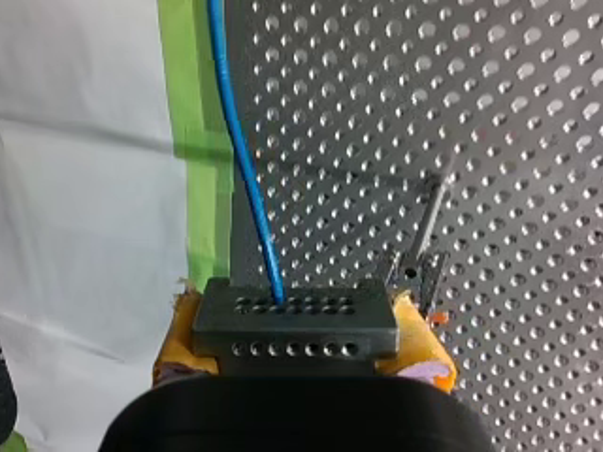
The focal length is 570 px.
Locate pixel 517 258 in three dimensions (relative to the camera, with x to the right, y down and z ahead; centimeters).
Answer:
(14.6, 2.3, 39.0)

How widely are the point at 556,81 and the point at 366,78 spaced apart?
0.367 feet

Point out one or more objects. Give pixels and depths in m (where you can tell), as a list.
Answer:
- dark connector block [294, 307]: 0.124 m
- clip post [415, 257]: 0.290 m
- cable [247, 170]

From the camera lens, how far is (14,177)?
52.1 centimetres

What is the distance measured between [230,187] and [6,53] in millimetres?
216

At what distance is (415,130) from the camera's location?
0.38 m

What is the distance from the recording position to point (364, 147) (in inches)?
15.41

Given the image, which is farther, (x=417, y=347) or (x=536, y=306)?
(x=536, y=306)

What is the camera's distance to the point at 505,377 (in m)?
0.43

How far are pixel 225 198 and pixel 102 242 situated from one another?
14.6cm

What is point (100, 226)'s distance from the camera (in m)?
0.51

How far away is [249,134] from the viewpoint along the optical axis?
41.4cm

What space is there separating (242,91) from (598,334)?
0.978 ft

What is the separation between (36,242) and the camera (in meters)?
0.55

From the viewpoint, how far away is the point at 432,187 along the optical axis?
0.38 m

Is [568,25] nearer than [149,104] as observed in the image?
Yes

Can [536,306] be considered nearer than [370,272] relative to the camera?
Yes

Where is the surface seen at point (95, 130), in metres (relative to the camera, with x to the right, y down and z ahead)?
(-0.169, -0.078, 0.462)
